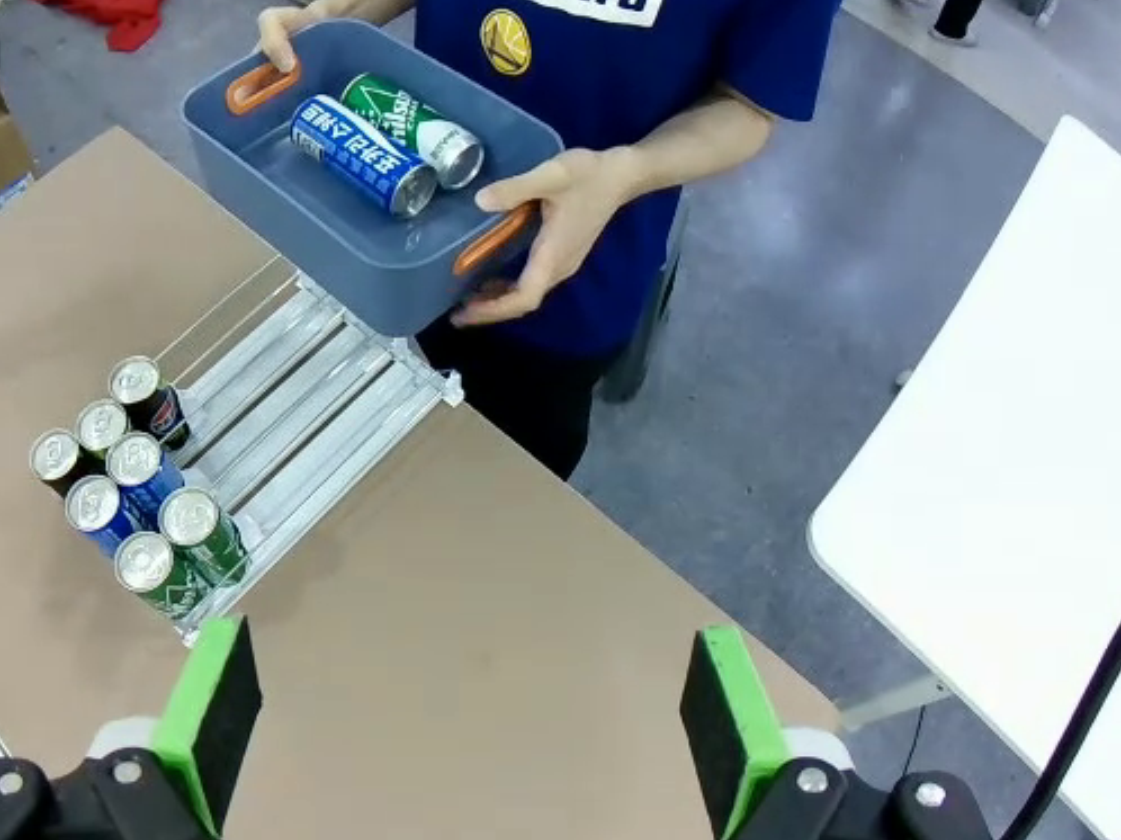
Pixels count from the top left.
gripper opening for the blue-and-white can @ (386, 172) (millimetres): 50
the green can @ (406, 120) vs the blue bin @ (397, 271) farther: green can
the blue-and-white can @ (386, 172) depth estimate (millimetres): 617
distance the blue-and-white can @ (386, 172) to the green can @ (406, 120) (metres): 0.068
